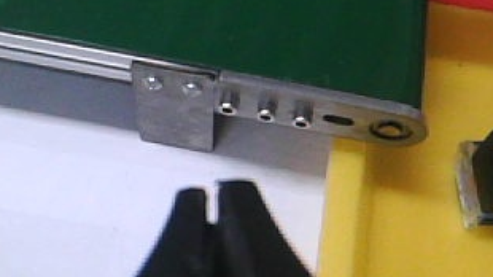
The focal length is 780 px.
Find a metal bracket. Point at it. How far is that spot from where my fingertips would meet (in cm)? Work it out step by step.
Where the fingertips would meet: at (230, 247), depth: about 11.7 cm
Metal bracket: at (174, 97), depth: about 31.2 cm
Forward = object depth - fingertip depth = 31.2 - 11.7 = 19.5 cm
Right of the fingertips: about -1.7 cm
Down from the fingertips: about -0.6 cm
Straight-line distance = sqrt(forward^2 + right^2 + down^2) = sqrt(19.5^2 + (-1.7)^2 + (-0.6)^2) = 19.6 cm
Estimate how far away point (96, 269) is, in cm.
32.7
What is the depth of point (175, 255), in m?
0.090
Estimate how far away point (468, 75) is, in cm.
37.5
